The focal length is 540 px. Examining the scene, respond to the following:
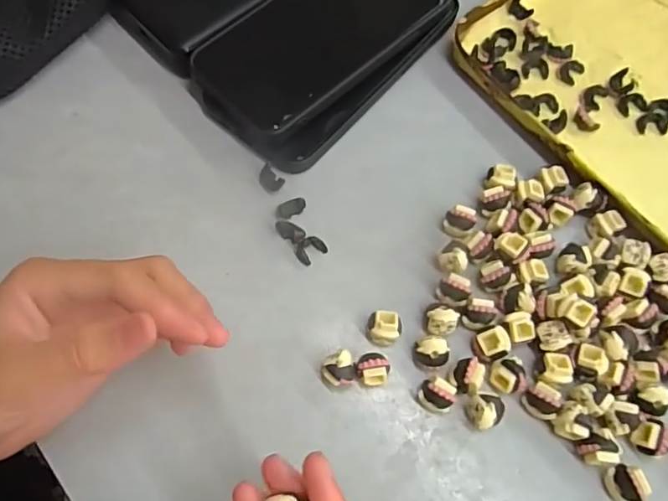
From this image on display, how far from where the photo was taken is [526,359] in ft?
0.907

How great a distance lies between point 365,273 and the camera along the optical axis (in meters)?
0.290

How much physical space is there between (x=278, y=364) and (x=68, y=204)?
15.0 centimetres

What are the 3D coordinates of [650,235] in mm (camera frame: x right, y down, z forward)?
(165, -8, 290)

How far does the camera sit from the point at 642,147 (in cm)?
32.5

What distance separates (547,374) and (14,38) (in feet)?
1.105

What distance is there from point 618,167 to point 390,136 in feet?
0.430

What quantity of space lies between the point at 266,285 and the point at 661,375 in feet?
0.645

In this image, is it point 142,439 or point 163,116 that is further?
point 163,116

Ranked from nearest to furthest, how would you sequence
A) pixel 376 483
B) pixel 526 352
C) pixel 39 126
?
pixel 376 483, pixel 526 352, pixel 39 126

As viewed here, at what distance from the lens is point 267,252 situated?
11.48 inches

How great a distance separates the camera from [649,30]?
360 mm

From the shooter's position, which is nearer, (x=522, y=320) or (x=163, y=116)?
(x=522, y=320)

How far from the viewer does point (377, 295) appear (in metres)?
0.285

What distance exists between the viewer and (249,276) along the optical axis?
285 millimetres

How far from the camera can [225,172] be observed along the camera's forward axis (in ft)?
1.018

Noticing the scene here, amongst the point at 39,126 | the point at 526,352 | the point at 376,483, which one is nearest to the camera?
the point at 376,483

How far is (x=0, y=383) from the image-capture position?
0.609 feet

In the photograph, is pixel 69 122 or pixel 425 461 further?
pixel 69 122

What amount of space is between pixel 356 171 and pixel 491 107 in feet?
0.308

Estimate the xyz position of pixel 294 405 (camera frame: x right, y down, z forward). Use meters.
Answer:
(-0.019, 0.075, 0.261)

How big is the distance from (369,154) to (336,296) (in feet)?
0.288

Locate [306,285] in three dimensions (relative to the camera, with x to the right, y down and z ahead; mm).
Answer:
(-15, 18, 286)
